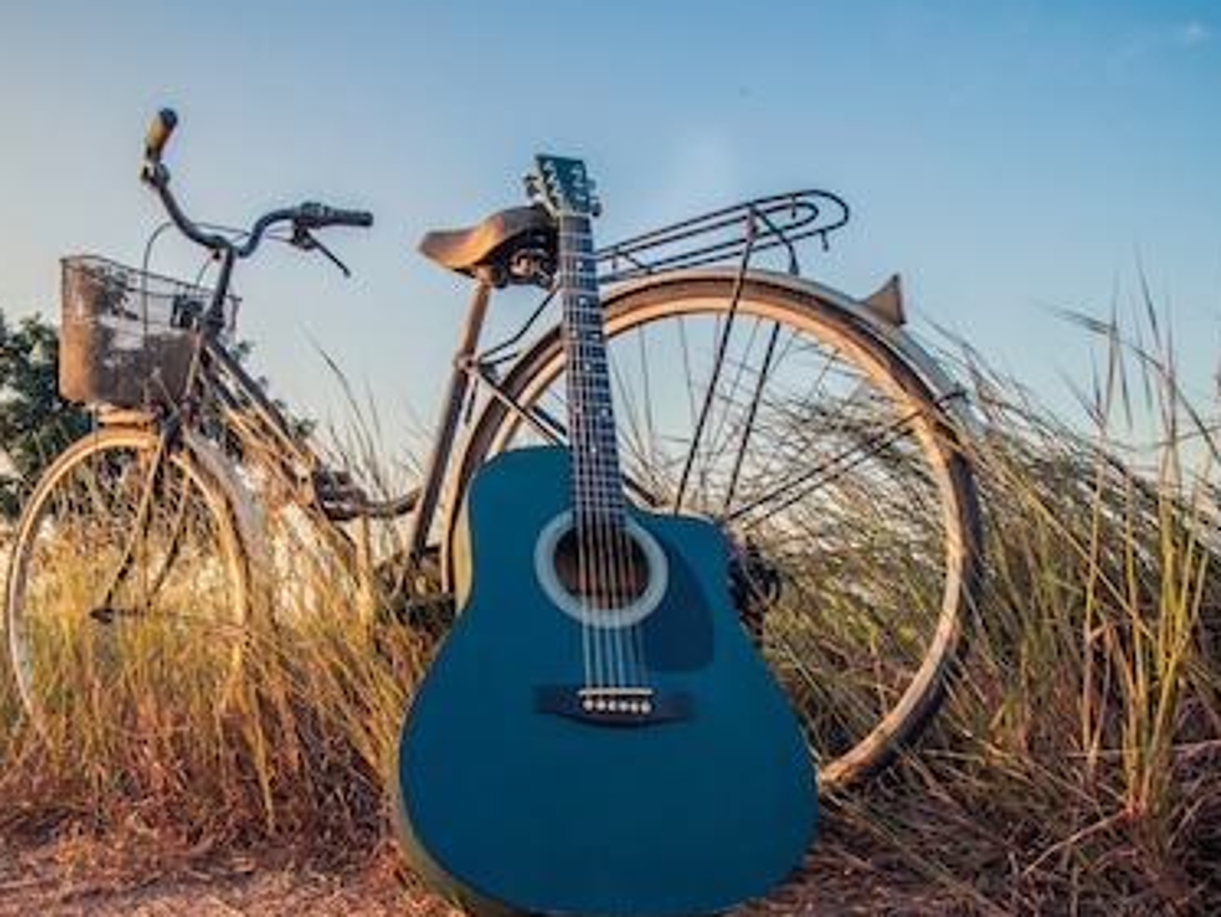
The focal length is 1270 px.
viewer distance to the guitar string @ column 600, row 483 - 5.5 feet
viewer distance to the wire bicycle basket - 8.9 feet
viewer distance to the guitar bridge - 4.8 feet
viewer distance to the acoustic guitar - 4.9 feet
